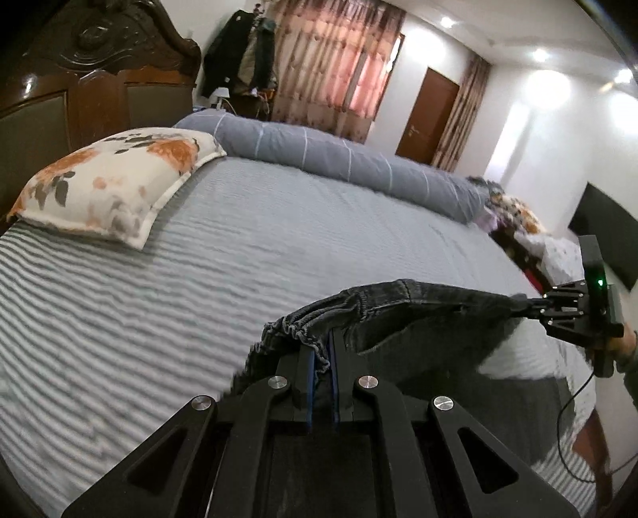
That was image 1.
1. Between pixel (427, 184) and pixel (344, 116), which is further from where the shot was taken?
pixel (344, 116)
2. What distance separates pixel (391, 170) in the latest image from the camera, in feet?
about 3.2 feet
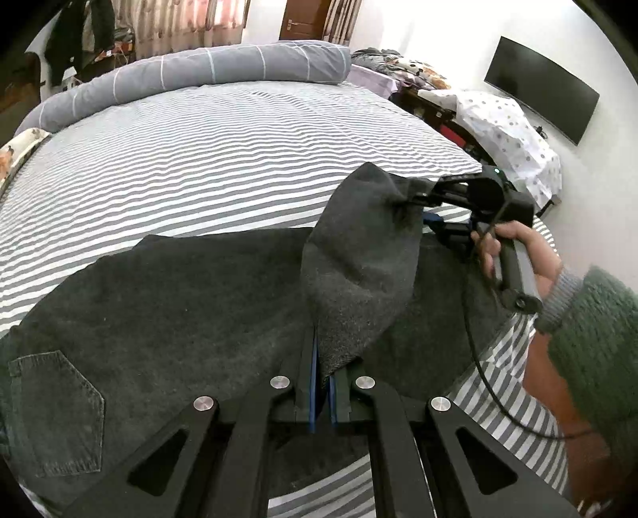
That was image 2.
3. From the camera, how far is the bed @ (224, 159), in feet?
about 1.1 feet
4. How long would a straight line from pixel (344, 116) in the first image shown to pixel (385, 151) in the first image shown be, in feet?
about 2.7 feet
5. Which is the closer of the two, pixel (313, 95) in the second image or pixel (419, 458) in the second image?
pixel (419, 458) in the second image
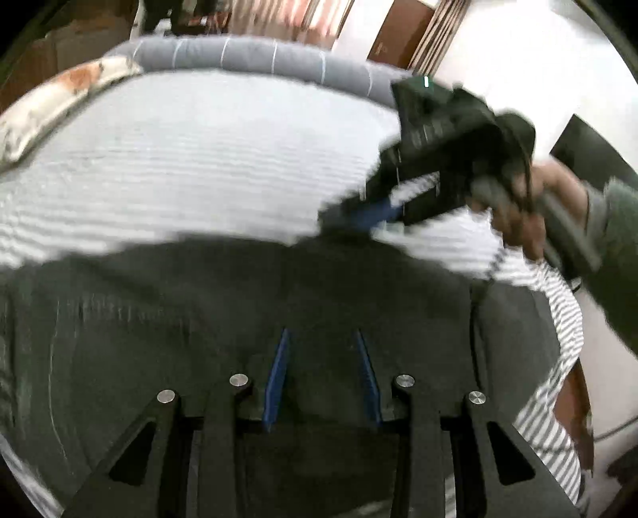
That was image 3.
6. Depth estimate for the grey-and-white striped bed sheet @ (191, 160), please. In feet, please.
about 0.8 feet
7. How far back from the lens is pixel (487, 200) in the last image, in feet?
about 0.5 feet
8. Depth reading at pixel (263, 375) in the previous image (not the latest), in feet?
about 0.6 feet
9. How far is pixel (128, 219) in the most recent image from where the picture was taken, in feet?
about 0.6 feet
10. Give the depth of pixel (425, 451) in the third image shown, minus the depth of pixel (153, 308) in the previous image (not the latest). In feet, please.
-0.4 feet
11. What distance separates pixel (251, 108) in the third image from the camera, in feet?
about 1.3 feet
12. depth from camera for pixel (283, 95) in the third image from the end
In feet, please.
about 8.6 feet
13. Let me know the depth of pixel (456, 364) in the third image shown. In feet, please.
about 0.7 feet
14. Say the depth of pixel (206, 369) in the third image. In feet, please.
about 0.4 feet
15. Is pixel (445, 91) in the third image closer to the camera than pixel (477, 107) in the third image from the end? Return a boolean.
true
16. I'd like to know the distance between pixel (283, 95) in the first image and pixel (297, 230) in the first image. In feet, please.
about 10.2 feet
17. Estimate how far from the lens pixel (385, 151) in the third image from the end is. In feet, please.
about 10.7 feet
